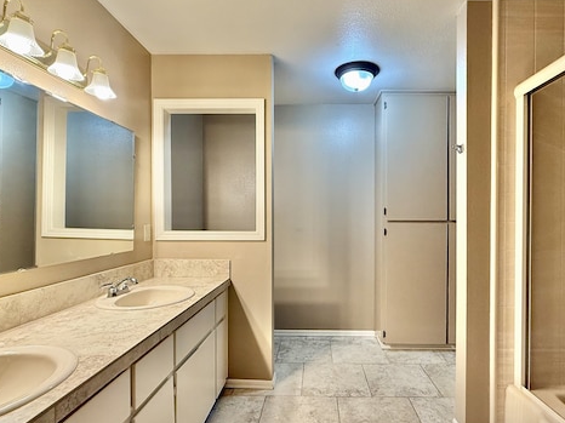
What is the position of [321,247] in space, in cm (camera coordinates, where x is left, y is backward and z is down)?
(-45, -340, 40)

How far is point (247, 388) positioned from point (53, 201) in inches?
68.6

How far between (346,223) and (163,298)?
2022 mm

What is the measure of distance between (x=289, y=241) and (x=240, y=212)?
66 cm

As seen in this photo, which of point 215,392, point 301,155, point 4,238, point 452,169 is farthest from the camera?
point 301,155

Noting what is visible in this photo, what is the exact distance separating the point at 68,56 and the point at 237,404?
2.21 meters

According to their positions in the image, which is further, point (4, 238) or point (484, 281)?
point (484, 281)

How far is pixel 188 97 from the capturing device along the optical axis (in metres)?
2.43

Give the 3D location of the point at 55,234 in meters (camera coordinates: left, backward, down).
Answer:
(1.05, -1.59, 0.11)

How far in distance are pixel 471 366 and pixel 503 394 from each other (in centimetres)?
23

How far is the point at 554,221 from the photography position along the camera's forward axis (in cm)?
160

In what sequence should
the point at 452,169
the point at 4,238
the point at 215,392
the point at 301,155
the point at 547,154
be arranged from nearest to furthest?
the point at 4,238 → the point at 547,154 → the point at 215,392 → the point at 452,169 → the point at 301,155

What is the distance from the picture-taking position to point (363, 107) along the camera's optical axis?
340 centimetres

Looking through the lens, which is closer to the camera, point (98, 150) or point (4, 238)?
point (4, 238)

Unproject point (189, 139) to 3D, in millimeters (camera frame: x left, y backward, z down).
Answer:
(830, -3038, -651)

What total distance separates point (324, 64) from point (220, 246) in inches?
63.4

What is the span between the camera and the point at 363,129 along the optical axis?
340cm

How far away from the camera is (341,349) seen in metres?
2.99

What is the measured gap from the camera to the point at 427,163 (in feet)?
9.67

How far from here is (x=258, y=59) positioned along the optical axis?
7.79 feet

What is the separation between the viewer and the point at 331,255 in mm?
3383

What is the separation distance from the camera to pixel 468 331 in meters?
1.66

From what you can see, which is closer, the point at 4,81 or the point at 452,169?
the point at 4,81
